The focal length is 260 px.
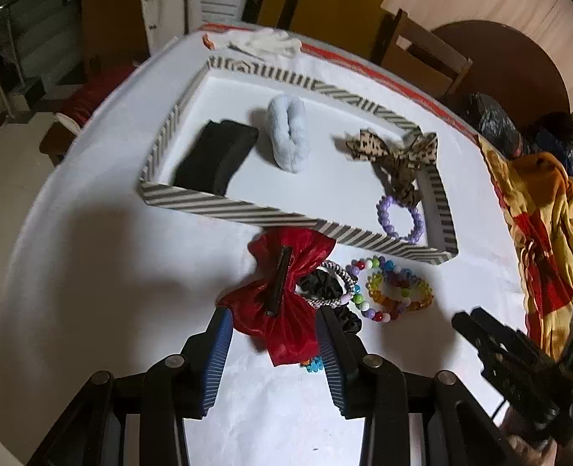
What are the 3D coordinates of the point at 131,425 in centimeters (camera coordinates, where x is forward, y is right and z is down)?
(12.5, -11.5, 14.3)

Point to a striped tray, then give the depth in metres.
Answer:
(233, 211), 0.203 metres

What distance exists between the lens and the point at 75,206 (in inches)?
7.05

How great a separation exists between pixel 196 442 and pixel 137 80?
0.43 meters

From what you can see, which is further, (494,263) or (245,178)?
(494,263)

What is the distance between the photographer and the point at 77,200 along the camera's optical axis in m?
0.18

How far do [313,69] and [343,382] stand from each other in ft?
1.57

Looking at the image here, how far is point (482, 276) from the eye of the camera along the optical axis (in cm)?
30.9

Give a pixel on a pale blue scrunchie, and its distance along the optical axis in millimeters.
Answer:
[287,131], 234 millimeters

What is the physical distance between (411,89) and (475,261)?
0.46m

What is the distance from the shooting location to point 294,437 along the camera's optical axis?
0.513 feet

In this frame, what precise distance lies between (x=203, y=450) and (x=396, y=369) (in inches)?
6.50

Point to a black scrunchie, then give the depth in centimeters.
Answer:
[324, 286], 20.7 centimeters

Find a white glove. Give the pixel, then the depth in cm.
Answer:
[262, 44], 38.5 cm

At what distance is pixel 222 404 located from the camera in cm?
15.4

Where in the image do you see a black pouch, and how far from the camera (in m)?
(214, 154), 0.209 m

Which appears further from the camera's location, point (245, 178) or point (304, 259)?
point (245, 178)

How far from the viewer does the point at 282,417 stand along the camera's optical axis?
162 mm

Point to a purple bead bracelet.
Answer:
[399,219]

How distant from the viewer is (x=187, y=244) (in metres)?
0.20

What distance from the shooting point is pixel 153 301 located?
0.17 metres

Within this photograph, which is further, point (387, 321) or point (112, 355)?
point (387, 321)

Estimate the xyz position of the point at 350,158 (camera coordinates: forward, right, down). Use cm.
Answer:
(30.4, 8.0, -9.3)
